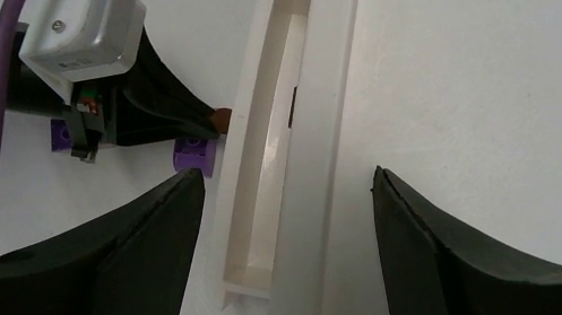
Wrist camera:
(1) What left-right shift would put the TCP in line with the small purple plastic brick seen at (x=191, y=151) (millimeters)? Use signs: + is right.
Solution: -98
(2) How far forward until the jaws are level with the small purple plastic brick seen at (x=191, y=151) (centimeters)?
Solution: 15.3
